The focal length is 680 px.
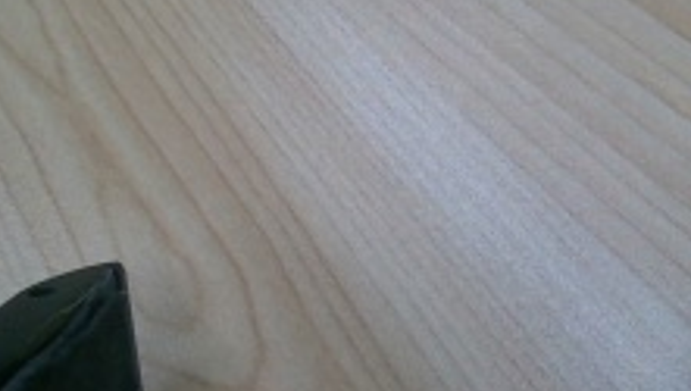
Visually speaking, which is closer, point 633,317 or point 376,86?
point 633,317

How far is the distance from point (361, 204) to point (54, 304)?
0.050m

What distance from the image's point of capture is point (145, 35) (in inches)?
5.19

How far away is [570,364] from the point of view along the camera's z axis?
0.094 meters

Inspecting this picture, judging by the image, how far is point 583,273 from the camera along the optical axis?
10.1 cm

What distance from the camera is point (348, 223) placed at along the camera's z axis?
0.108 meters

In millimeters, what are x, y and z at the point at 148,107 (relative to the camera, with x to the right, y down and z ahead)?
(-34, -15, 123)

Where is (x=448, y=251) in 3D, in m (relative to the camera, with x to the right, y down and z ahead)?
(0.016, 0.009, 0.104)

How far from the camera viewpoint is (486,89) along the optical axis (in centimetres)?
12.0

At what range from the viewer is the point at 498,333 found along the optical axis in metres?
0.097

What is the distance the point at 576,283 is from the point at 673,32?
5.6 centimetres

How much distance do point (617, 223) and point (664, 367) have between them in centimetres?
2.4

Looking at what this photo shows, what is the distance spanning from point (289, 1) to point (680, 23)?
7.4cm

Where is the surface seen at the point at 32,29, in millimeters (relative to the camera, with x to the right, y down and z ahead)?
(-58, -31, 135)

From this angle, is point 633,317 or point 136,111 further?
point 136,111

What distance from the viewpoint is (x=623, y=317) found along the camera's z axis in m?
0.097

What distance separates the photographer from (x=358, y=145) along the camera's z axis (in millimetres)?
116

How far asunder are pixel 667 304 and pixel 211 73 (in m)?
0.086

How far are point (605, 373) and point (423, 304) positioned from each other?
0.028 metres

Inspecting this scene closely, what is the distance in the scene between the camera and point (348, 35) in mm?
128
